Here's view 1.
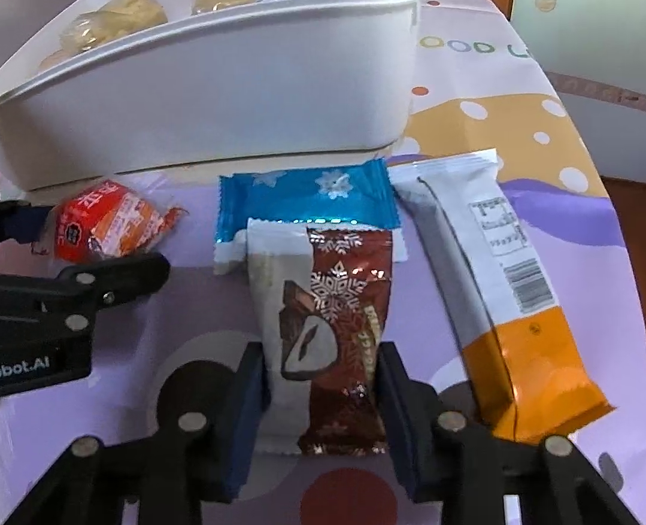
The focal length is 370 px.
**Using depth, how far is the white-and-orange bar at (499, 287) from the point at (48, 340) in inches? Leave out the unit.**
5.5

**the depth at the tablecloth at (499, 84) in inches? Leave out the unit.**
7.9

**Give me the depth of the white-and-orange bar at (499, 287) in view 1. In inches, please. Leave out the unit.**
4.5

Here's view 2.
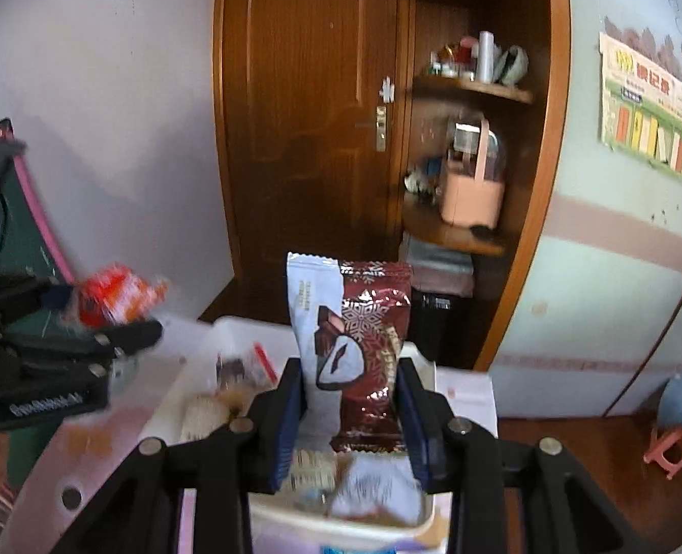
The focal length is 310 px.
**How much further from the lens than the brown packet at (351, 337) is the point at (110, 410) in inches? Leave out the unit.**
9.7

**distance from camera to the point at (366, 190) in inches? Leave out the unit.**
53.1

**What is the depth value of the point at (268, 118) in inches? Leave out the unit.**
49.7

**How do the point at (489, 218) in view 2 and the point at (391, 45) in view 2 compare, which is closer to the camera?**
point at (489, 218) in view 2

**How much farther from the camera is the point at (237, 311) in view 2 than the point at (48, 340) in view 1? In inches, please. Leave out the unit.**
60.3

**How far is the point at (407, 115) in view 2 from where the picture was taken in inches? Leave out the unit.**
44.1

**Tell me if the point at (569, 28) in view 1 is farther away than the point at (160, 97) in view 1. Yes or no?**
yes

